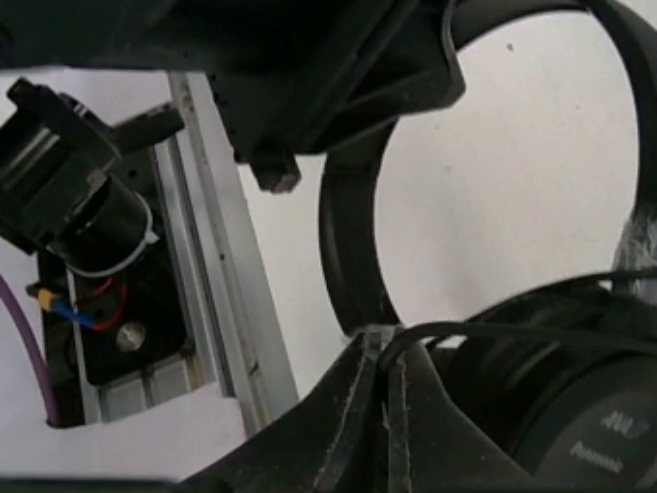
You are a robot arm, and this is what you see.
### Measure the spot at pixel [283, 464] to the headphones at [594, 410], straight line. I need it in cm. Roughly is fine.
Approximately 15 cm

### Pick the farther one: the spot at pixel [487, 408] or the spot at pixel [408, 312].
The spot at pixel [408, 312]

### am i right that the spot at pixel [429, 22] is further from camera than the spot at pixel [211, 339]
True or false?
False

